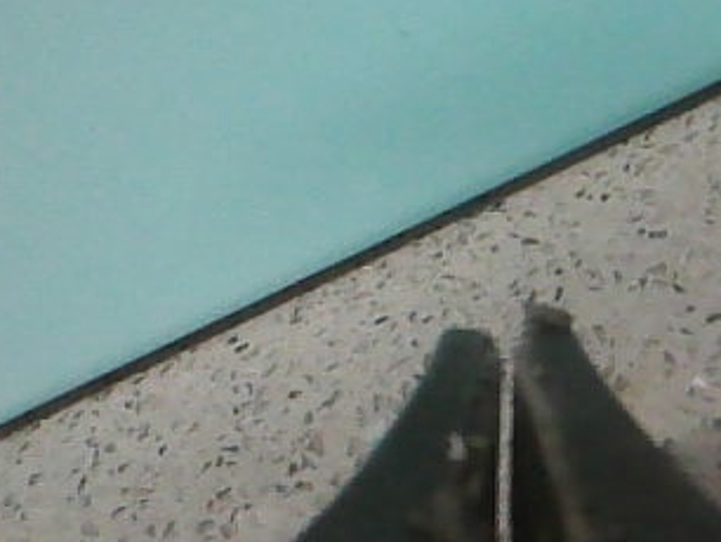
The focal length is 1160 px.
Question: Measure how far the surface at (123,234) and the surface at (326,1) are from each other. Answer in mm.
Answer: approx. 51 mm

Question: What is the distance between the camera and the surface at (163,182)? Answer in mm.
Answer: approx. 180 mm

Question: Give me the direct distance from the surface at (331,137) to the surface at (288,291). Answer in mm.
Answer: approx. 36 mm

